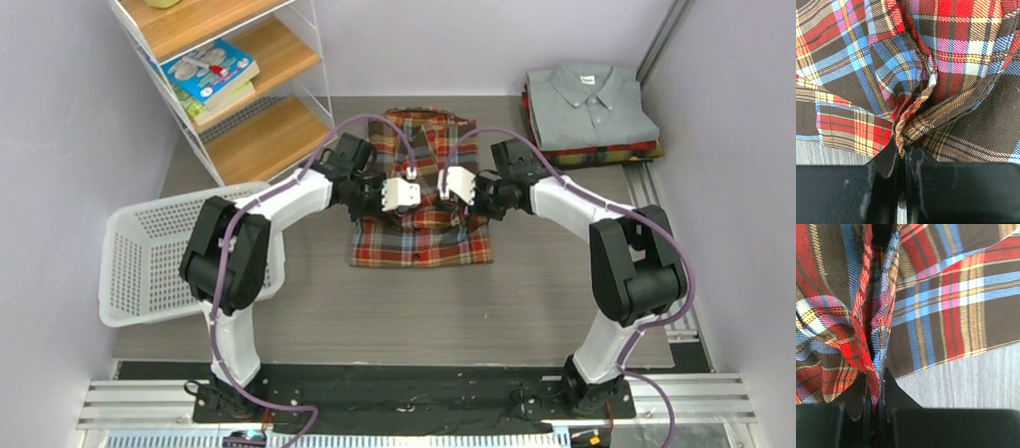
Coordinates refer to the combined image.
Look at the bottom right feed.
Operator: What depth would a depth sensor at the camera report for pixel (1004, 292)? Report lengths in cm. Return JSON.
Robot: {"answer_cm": 22.5}
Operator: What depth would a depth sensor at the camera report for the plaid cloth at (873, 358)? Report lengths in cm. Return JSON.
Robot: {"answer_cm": 10.6}
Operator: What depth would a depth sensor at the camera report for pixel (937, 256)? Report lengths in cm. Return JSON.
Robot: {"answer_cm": 18.4}
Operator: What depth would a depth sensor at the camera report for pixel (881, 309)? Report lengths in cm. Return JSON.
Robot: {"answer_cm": 10.8}
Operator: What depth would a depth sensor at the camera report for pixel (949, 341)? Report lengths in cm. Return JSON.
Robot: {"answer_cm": 21.3}
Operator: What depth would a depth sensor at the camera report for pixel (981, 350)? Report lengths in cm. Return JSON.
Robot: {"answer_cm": 23.0}
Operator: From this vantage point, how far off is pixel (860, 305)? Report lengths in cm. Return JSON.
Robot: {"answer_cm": 10.5}
